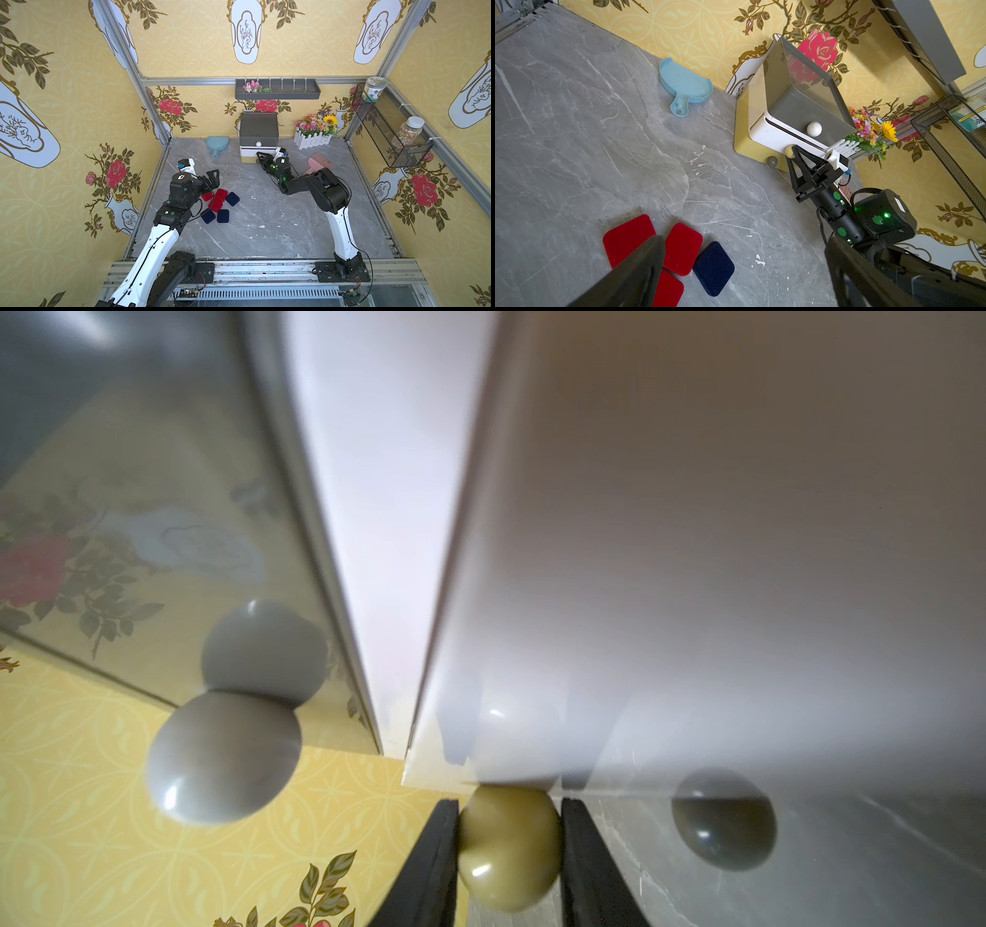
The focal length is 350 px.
Operator: From the camera, how far is the olive knob at (x=507, y=843)? Tell me briefly.
Robot: Close to 8 centimetres.
Operator: Hey, which is nearer the camera, the point at (x=895, y=867) or the point at (x=801, y=843)? Tell me briefly.
Robot: The point at (x=895, y=867), I think.
Operator: I'm trying to figure out if the point at (x=464, y=843) or the point at (x=366, y=878) is closer to the camera. Which? Tell me briefly.
Robot: the point at (x=464, y=843)
